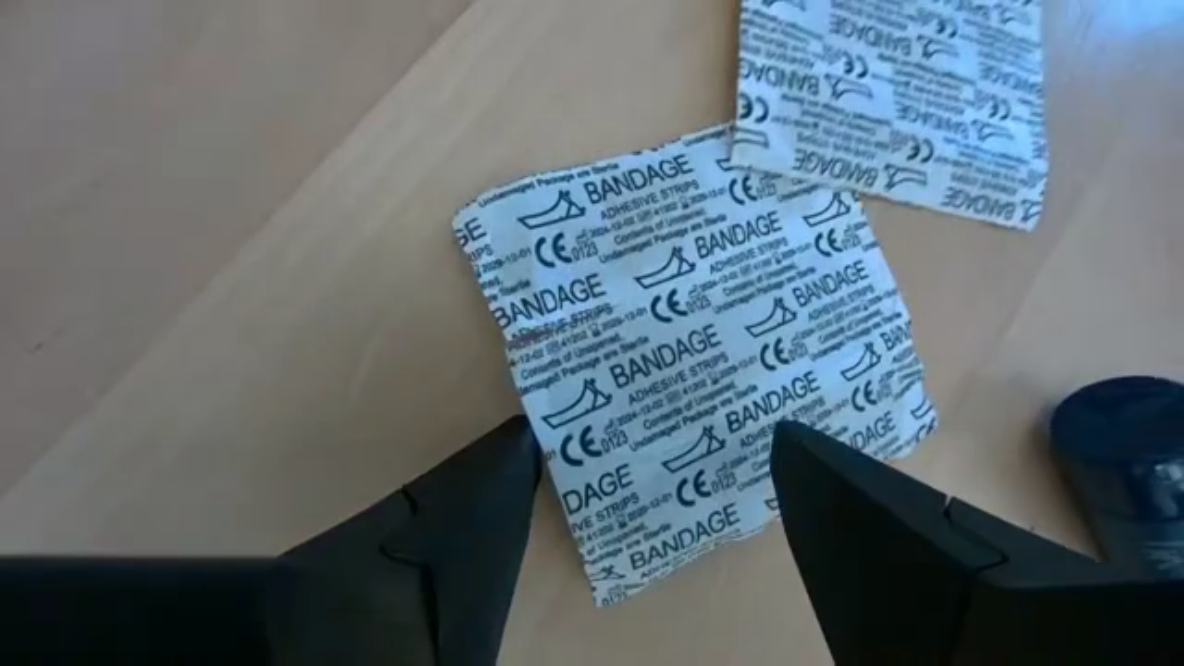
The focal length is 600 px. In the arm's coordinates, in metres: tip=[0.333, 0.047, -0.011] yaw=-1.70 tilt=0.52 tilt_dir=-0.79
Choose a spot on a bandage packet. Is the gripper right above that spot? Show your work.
Bandage packet: pixel (692, 361)
Where the gripper would land: (652, 443)
Offset right in the picture ~ 0.006 m
Offset up in the picture ~ 0.015 m
Picture right, in the arm's axes = (cos(yaw), sin(yaw)) = (cos(-1.70), sin(-1.70)) = (-0.129, -0.992)
Picture up, in the arm's axes = (-sin(yaw), cos(yaw)) = (0.992, -0.129)
Move = offset right * picture right + offset up * picture up = 0.006 * (-0.129, -0.992) + 0.015 * (0.992, -0.129) = (0.014, -0.008) m
Target = tip + move = (0.333, 0.047) + (0.014, -0.008) = (0.347, 0.039) m
Distance to move = sqrt(0.014**2 + (-0.008)**2) = 0.016 m
Lined up (within 0.02 m)? 0.016 < 0.02, so yes
